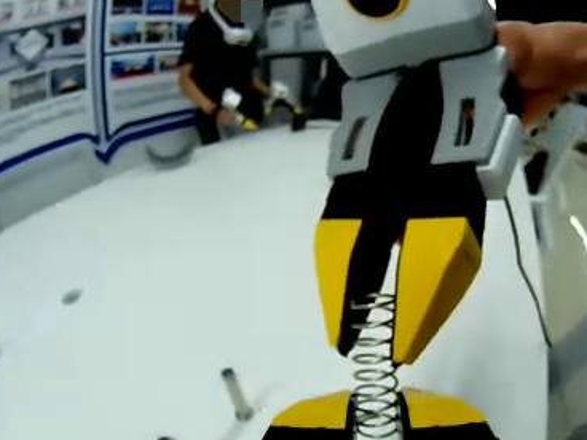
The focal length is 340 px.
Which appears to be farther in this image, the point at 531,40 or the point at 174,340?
the point at 174,340

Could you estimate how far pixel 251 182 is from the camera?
0.852 meters

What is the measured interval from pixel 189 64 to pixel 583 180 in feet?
15.713

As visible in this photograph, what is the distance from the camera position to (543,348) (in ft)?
0.875

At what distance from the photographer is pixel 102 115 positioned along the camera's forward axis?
192.4 cm

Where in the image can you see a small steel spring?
(374,362)

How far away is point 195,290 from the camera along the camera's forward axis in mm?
432

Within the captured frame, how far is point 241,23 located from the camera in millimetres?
1310

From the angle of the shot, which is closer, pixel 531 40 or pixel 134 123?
pixel 531 40

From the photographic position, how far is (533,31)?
0.444 ft

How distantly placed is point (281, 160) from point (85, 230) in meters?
0.611

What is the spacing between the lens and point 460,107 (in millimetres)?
113

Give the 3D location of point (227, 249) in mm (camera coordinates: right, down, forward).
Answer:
(-107, 46, 533)

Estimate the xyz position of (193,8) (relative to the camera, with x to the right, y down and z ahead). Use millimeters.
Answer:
(-877, -1644, 2233)

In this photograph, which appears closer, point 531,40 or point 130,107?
point 531,40

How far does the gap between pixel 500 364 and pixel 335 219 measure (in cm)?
26.9

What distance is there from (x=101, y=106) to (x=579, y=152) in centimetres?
617.9

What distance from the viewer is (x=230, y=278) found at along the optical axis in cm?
45.5
